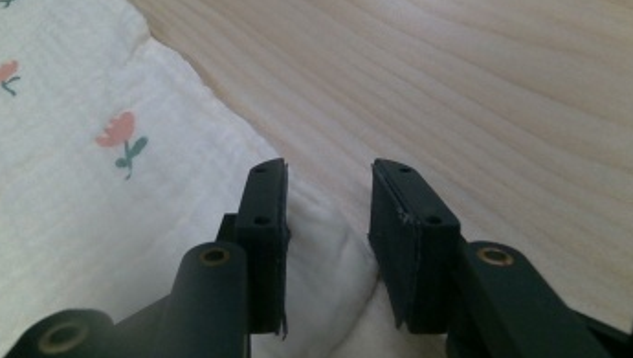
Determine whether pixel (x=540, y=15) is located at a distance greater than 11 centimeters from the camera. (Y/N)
Y
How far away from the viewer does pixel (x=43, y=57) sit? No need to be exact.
Depth: 0.18 meters.
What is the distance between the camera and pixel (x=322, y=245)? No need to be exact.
It's 0.09 meters away.
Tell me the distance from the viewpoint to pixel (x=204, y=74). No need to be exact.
Somewhere near 0.15 meters.
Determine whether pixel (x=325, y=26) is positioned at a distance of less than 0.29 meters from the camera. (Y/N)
Y
